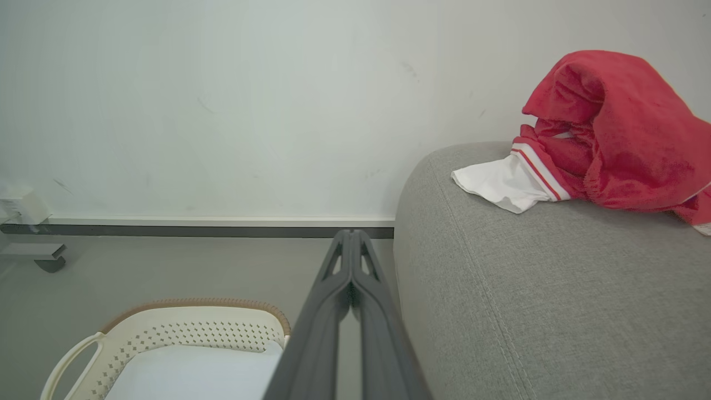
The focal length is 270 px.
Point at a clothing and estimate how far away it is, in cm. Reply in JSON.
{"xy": [605, 128], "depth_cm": 24.8}
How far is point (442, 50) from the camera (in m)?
0.497
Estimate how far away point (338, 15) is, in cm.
47.0
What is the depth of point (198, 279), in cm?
67.1
